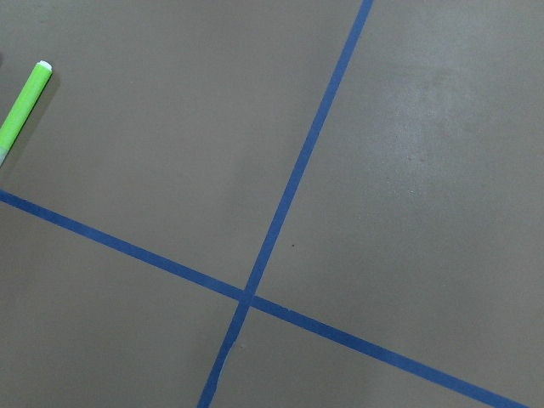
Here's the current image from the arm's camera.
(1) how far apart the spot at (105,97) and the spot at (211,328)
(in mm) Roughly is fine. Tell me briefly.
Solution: Roughly 253 millimetres in a straight line.
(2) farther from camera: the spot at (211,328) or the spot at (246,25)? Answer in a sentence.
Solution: The spot at (246,25) is the farther one.
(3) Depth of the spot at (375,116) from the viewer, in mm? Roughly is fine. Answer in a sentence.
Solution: I'd estimate 367 millimetres.
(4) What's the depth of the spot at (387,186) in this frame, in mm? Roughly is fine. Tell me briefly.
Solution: 351 millimetres from the camera.
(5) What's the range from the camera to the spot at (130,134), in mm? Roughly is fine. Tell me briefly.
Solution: Roughly 387 millimetres from the viewpoint.
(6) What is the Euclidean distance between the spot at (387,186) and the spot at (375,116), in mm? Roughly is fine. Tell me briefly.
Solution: Just about 68 millimetres.
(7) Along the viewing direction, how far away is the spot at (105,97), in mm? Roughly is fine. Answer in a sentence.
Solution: The camera is 399 millimetres from the spot at (105,97).
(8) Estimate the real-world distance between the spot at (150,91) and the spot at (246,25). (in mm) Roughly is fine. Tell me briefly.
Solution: 120 millimetres
